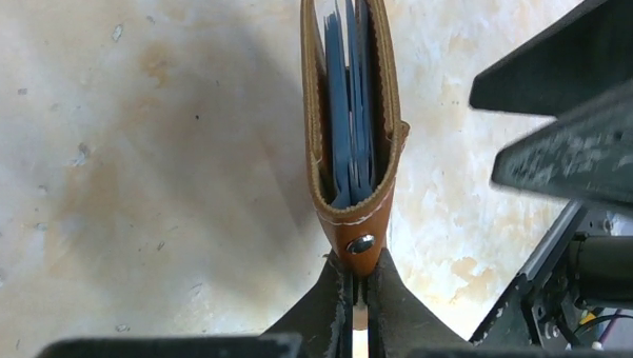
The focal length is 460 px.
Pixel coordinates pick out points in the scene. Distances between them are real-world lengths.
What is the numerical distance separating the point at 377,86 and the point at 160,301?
10.6cm

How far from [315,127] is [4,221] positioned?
9.4 cm

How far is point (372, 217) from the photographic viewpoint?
0.310 feet

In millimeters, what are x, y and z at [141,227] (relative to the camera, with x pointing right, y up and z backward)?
(-58, -16, -157)

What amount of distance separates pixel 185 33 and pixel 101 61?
0.107 feet

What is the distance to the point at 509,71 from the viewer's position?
0.565ft

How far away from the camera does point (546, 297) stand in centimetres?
33.8

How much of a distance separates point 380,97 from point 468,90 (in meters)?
0.22

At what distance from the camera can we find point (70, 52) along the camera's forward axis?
5.84 inches

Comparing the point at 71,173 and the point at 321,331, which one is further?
the point at 71,173

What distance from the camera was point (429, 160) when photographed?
0.872 feet

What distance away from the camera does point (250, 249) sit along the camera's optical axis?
0.601ft

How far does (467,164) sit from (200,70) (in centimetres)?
18.6

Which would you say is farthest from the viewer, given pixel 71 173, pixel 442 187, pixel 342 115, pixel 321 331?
pixel 442 187

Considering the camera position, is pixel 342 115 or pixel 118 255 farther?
pixel 118 255

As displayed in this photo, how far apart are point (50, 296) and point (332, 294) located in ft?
0.30

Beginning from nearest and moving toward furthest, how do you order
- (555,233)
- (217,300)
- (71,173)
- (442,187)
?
(71,173), (217,300), (442,187), (555,233)

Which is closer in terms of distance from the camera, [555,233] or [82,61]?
[82,61]

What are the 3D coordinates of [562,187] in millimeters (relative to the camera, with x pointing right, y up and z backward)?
(73, -3, -127)

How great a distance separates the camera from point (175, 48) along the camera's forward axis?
17.1cm

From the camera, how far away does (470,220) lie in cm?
29.0

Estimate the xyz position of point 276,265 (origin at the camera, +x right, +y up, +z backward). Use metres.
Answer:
(-0.016, -0.036, -0.190)

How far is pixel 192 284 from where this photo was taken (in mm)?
166
